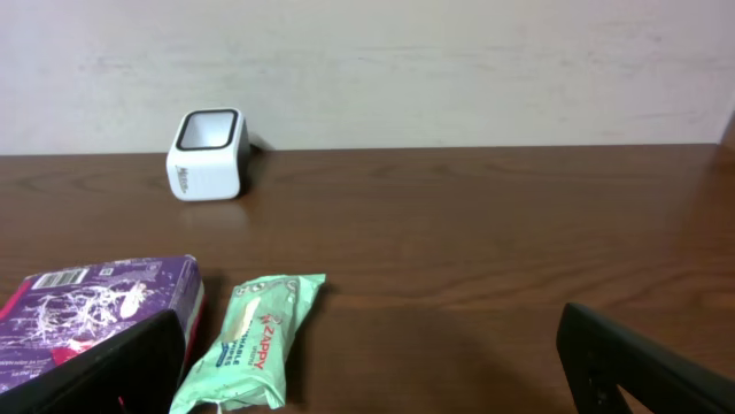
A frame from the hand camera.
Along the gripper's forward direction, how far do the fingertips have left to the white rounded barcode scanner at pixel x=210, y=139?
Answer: 396 mm.
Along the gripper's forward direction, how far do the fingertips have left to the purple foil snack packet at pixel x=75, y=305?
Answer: 125 mm.
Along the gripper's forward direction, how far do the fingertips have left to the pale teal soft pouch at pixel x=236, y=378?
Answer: 87 mm.
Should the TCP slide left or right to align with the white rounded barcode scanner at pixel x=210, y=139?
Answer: Left.
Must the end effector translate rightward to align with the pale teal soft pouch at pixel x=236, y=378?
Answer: No.
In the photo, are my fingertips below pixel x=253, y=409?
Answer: No.
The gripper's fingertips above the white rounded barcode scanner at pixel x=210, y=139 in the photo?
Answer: No.
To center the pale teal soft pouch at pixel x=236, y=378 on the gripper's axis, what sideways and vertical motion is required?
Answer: 78 mm left, 117 mm down.
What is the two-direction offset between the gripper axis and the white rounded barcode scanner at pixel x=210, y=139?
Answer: 200 mm left, 50 mm down.
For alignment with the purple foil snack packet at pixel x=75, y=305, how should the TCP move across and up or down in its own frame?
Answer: 195 mm left, 93 mm down.
